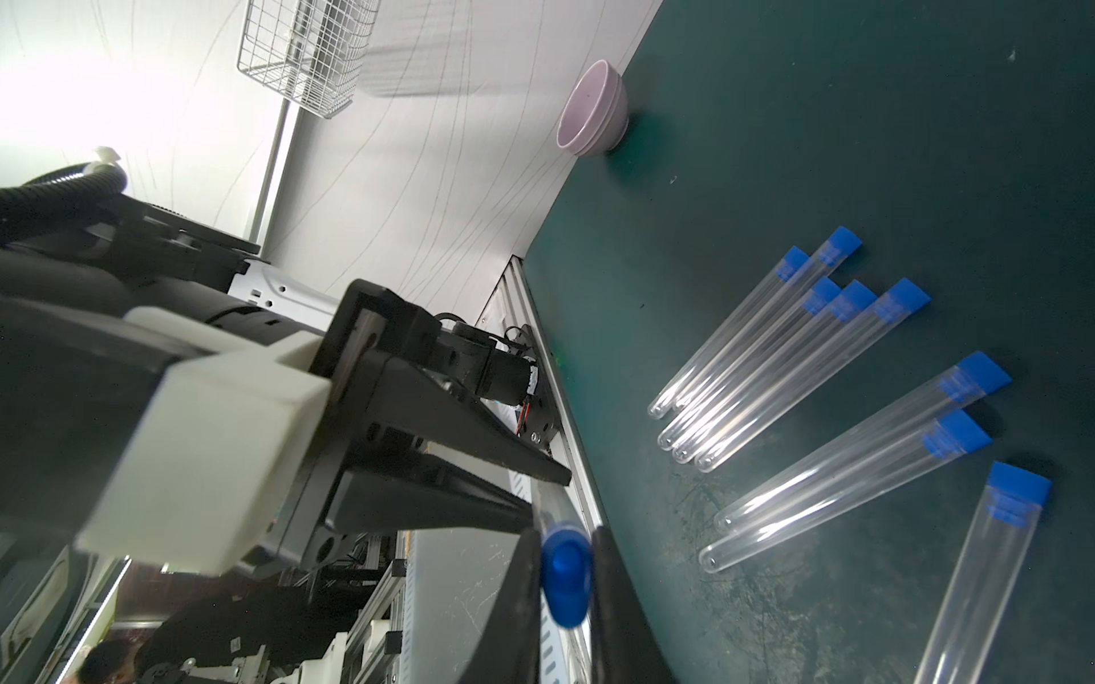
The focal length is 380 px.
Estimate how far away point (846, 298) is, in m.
0.223
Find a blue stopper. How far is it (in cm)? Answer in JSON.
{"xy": [568, 552], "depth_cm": 8.3}
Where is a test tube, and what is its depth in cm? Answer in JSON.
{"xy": [952, 435], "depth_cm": 16.8}
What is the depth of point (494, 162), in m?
0.635
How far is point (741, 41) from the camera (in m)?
0.385
